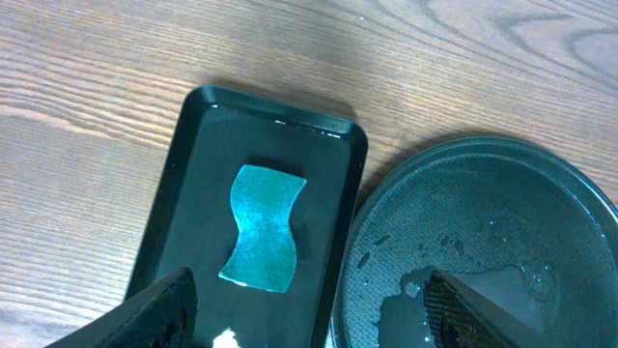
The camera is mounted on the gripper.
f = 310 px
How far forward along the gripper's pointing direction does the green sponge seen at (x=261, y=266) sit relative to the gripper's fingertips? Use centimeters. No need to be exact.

around 16 cm

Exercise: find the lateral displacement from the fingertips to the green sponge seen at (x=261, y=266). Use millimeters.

left: 47 mm

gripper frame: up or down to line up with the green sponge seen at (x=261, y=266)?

down

